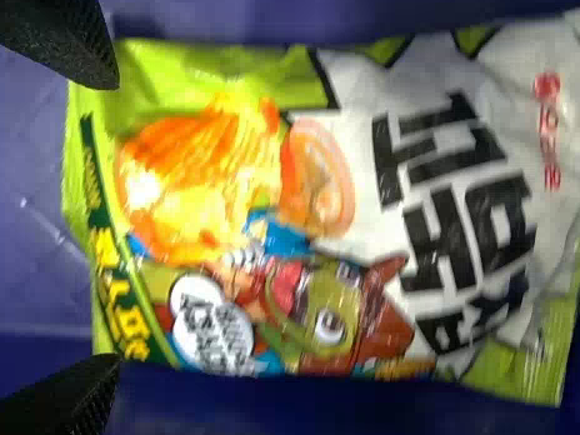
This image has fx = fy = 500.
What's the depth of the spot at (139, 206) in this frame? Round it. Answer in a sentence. The spot at (139, 206) sits about 20cm away.
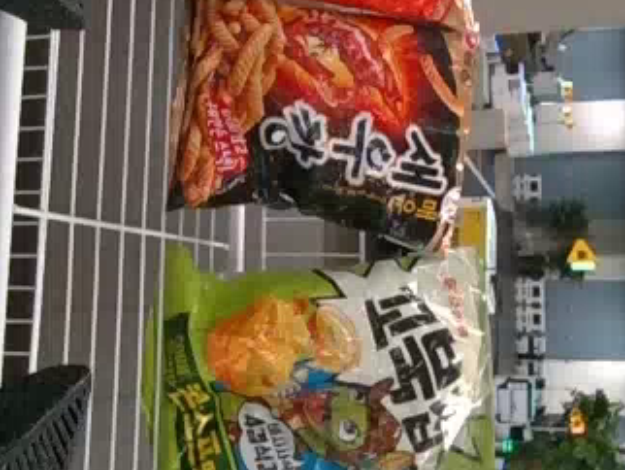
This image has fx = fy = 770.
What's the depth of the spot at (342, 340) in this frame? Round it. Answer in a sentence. The spot at (342, 340) sits about 49cm away.
